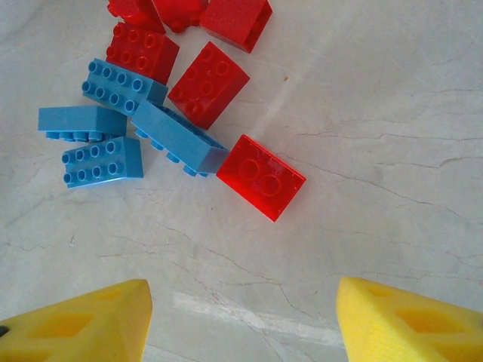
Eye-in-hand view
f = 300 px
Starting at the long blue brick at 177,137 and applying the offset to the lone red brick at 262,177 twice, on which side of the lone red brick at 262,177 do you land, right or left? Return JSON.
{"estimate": "right"}
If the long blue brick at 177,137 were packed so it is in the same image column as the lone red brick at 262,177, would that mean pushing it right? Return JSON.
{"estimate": "yes"}
